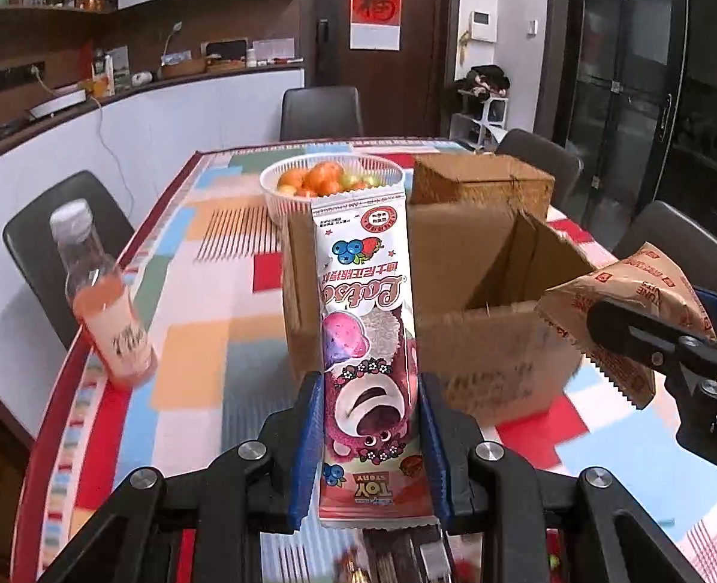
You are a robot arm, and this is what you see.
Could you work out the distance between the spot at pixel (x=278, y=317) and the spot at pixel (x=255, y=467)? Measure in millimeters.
372
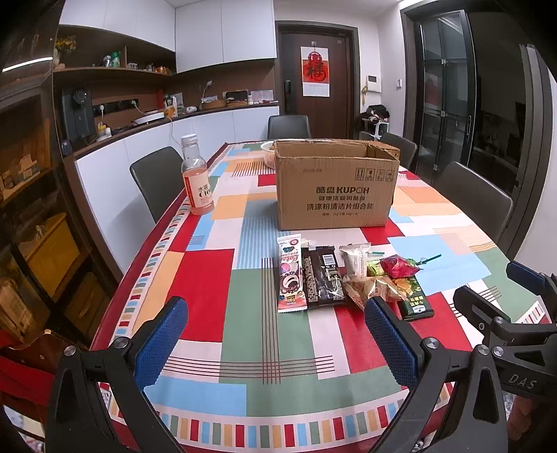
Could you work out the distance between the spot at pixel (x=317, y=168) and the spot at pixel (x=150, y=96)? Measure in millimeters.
2349
